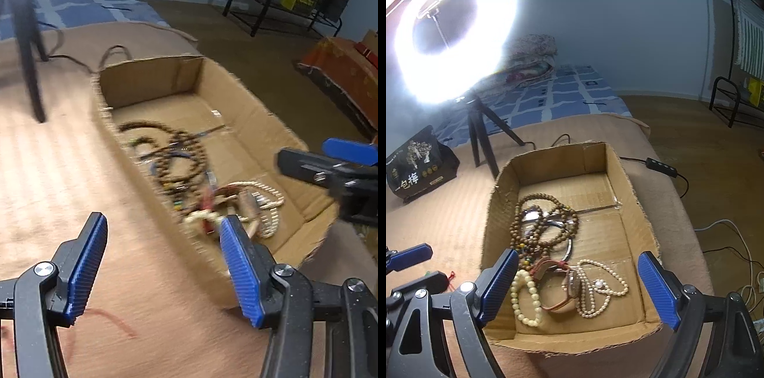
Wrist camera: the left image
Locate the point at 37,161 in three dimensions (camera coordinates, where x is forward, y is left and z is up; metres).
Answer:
(0.231, 0.154, 0.024)

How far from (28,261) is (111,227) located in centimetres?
8.1

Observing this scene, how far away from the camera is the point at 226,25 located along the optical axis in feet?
4.894

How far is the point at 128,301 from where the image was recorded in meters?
0.196

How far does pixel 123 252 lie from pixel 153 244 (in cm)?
2.9

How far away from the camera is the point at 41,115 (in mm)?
261

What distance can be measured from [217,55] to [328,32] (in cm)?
223.4

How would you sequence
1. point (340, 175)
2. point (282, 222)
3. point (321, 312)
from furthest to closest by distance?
1. point (282, 222)
2. point (340, 175)
3. point (321, 312)

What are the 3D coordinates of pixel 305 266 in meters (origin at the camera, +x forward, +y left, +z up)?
(0.269, -0.134, -0.092)

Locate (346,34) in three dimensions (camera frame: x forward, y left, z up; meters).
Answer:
(2.136, -1.844, 1.631)

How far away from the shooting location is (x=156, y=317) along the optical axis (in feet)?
0.644

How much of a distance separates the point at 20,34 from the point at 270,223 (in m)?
0.340

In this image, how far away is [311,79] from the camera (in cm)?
141.2

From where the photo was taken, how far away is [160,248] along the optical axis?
0.230 metres

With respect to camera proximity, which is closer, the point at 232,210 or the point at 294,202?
the point at 232,210

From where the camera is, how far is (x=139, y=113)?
300 millimetres

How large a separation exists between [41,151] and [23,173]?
0.033 meters

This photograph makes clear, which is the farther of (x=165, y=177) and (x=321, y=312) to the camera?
(x=165, y=177)

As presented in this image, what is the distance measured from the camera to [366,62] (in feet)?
4.063

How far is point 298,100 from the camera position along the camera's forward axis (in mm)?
1191

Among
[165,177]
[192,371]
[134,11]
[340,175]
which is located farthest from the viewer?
[134,11]

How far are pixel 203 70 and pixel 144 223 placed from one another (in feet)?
0.726

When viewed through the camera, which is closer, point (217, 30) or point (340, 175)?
point (340, 175)
